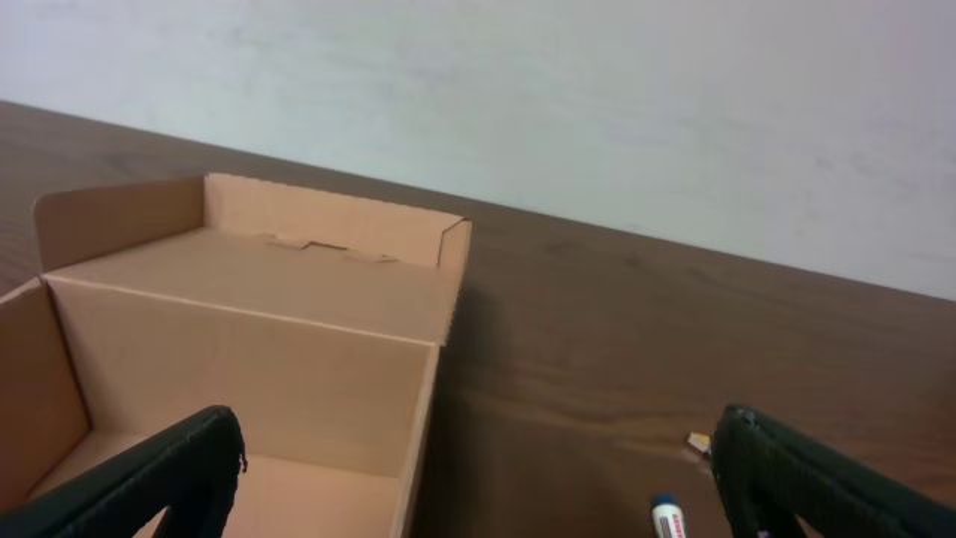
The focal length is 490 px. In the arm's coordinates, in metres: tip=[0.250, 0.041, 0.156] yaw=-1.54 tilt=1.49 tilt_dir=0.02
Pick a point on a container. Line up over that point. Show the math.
Container: pixel (254, 299)
Going straight down, the gripper lands: below the picture
Gap right in the picture ≈ -0.103 m
Gap up in the picture ≈ 0.133 m
Picture right, in the arm's axes = (cos(yaw), sin(yaw)) = (cos(-1.54), sin(-1.54)) = (0.031, -1.000)
Picture up, in the arm's axes = (-sin(yaw), cos(yaw)) = (1.000, 0.031)
Move = gap right × picture right + gap up × picture up = -0.103 × (0.031, -1.000) + 0.133 × (1.000, 0.031) = (0.130, 0.107) m
New position = tip + move = (0.250, 0.041) + (0.130, 0.107) = (0.380, 0.148) m
Distance to move = √(0.130² + 0.107²) = 0.168 m
Lined up to begin with (within 0.02 m)? 0.168 ≥ 0.02, so no
